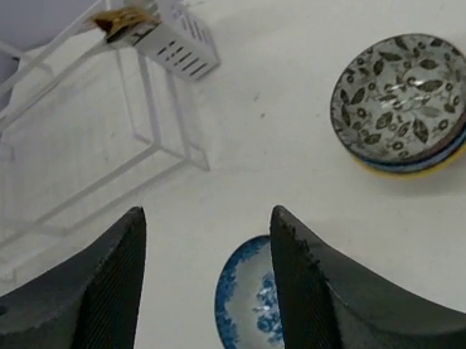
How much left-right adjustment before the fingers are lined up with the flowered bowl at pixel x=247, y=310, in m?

0.033 m right

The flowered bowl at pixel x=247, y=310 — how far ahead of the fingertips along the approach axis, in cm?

roughly 9.9 cm

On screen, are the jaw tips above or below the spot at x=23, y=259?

above

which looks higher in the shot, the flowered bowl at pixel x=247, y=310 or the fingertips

the fingertips

